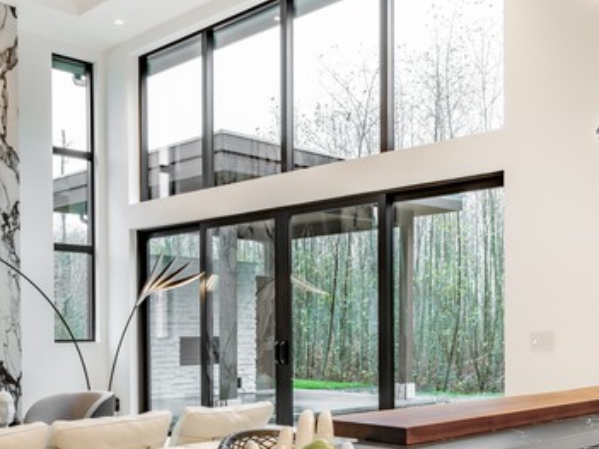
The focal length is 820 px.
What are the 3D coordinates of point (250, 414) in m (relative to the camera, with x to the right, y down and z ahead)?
(-0.27, 1.02, 4.40)

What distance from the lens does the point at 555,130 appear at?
5514 millimetres

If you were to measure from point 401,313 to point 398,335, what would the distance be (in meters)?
0.17

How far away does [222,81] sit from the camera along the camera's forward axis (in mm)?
8154

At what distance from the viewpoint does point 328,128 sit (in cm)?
707

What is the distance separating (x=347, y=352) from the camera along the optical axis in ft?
22.1

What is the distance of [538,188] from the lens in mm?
5490

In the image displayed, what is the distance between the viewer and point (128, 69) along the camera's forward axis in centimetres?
892

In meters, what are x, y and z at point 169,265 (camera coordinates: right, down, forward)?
(-1.31, 0.41, 8.21)

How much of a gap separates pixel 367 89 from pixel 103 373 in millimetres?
4244

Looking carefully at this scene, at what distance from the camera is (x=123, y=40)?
29.0ft

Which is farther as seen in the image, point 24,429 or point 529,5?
point 529,5

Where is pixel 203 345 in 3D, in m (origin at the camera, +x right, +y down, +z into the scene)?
(-0.95, 1.20, 8.05)

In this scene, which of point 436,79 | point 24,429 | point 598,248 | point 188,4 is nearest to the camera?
point 24,429

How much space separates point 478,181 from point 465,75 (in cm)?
79

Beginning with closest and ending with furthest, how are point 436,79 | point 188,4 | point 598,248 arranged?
1. point 598,248
2. point 436,79
3. point 188,4

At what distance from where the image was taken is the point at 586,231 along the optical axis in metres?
5.38

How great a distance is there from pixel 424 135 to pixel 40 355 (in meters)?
4.45

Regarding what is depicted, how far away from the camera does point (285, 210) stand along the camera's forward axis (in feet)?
23.9

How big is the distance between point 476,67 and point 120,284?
4.53m

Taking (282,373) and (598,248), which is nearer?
(598,248)

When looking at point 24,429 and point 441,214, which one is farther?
point 441,214

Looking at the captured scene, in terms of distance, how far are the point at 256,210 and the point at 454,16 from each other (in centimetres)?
244
